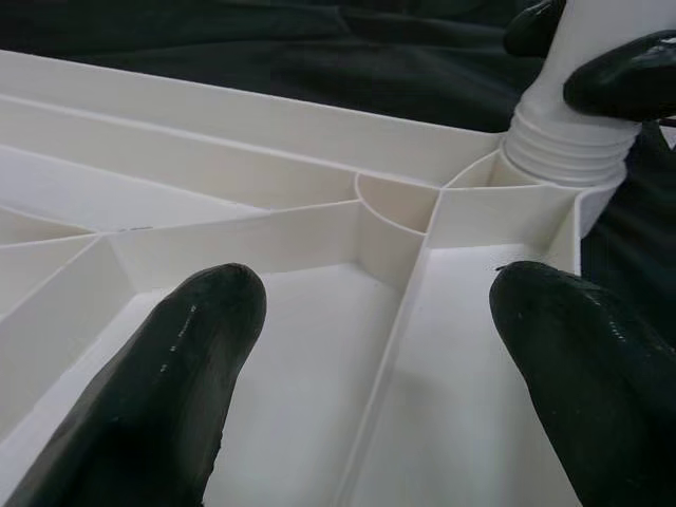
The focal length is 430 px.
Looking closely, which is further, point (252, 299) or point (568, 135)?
point (568, 135)

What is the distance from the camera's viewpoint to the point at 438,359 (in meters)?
0.15

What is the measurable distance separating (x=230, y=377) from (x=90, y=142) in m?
0.25

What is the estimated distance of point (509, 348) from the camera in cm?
9.1

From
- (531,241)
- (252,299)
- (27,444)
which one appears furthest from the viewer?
(531,241)

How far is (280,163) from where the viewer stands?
224 mm

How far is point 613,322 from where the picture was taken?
66mm

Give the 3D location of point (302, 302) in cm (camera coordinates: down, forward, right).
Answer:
(2.1, 17.9, -1.6)

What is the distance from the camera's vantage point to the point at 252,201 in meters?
0.24

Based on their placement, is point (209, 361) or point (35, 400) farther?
point (35, 400)

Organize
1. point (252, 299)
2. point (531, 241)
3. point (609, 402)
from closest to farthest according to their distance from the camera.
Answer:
point (609, 402) → point (252, 299) → point (531, 241)

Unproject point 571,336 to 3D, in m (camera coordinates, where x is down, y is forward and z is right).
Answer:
(0.014, 0.070, 0.038)

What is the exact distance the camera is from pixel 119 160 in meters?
0.26

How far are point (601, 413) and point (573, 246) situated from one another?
4.18 inches

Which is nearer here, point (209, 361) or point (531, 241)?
point (209, 361)

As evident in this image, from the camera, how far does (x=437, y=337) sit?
154 mm

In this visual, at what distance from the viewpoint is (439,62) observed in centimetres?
39.8

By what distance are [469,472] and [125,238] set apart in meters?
0.15

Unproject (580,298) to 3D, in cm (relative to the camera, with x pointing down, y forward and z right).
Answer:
(0.8, 7.2, 4.1)

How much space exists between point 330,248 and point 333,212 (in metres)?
0.02

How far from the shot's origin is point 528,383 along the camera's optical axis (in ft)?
0.28

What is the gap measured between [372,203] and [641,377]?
0.505 feet

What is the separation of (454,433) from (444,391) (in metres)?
0.01
